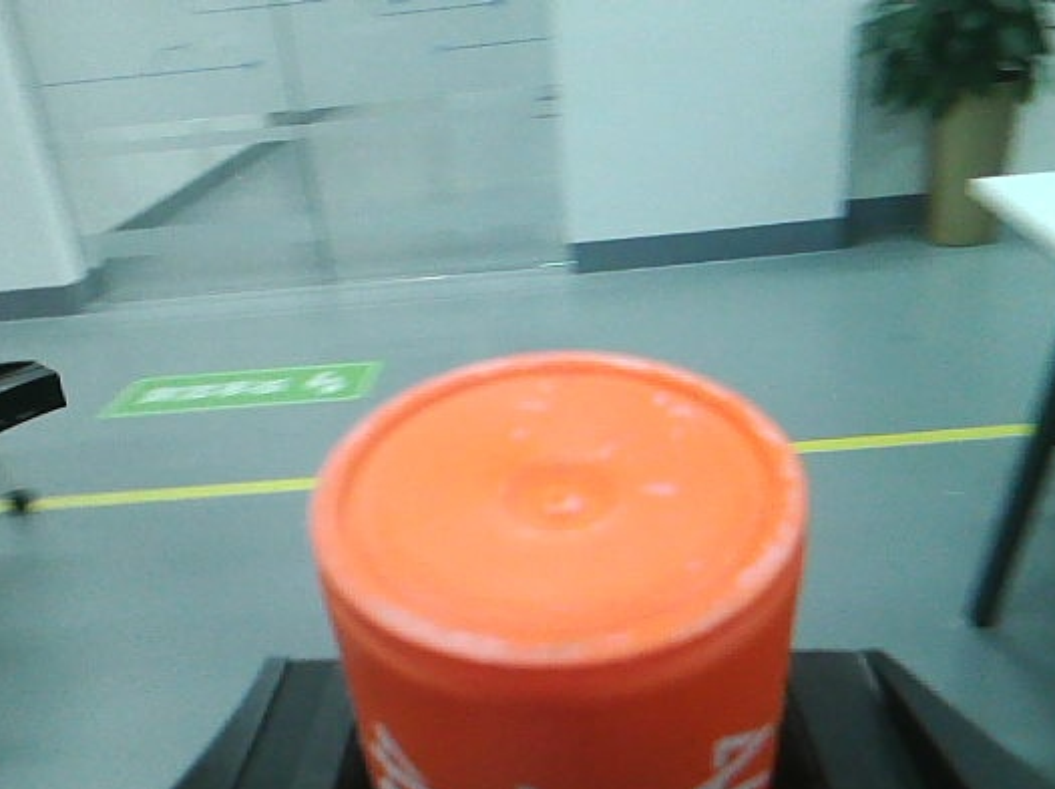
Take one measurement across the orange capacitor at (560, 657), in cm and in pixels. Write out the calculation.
Real size ≈ 3.7 cm
Opposite edges: (342, 657), (788, 657)
Apparent size = 788 - 342 = 446 px
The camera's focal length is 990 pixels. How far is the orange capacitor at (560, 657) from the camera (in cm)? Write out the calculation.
Depth = focal length * real size / apparent size = 990 * 3.7 / 446 = 8.2 cm
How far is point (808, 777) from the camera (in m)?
0.090
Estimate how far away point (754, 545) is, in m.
0.080
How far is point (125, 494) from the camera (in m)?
2.419
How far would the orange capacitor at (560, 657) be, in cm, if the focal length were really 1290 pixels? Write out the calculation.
Depth = focal length * real size / apparent size = 1290 * 3.7 / 446 = 10.7 cm
